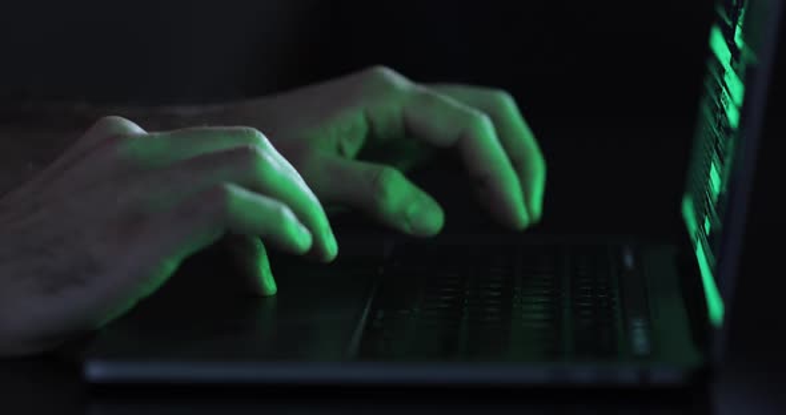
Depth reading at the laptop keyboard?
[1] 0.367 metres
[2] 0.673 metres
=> [2] 0.673 metres
